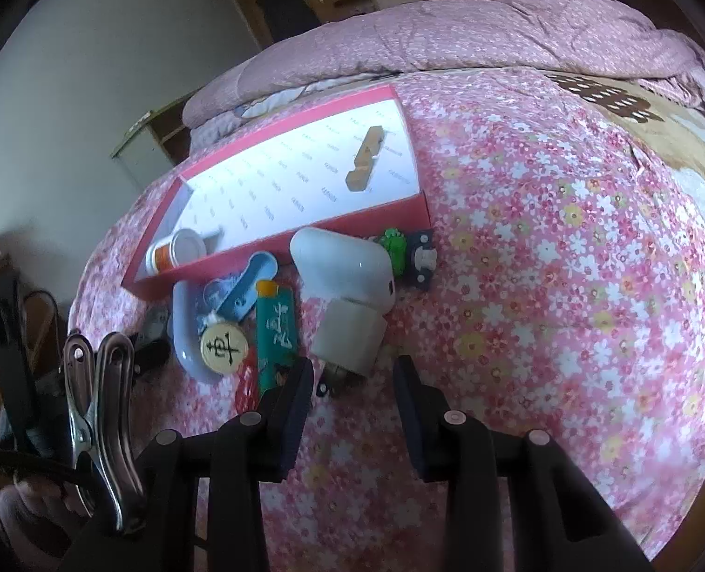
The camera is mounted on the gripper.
(1) please estimate depth for the point at 304,433
Reply in plain English.
Solution: The distance from the camera to the point at 304,433 is 129 mm.
(2) please estimate depth for the point at 402,360
Reply in plain English.
Solution: The distance from the camera to the point at 402,360 is 108 mm.
(3) please estimate depth for the point at 505,166
Reply in plain English.
Solution: The distance from the camera to the point at 505,166 is 155 mm.
(4) please estimate depth for the point at 321,178
Reply in plain English.
Solution: The distance from the camera to the point at 321,178 is 220 mm.
(5) please estimate depth for the point at 466,166
Reply in plain English.
Solution: The distance from the camera to the point at 466,166 is 175 mm.
(6) please estimate depth for the point at 172,223
Reply in plain English.
Solution: The distance from the camera to the point at 172,223 is 288 mm.
(7) How much is the distance from the point at 172,223 to the point at 321,178? Reply in plain English.
Solution: The point at 172,223 and the point at 321,178 are 202 mm apart.
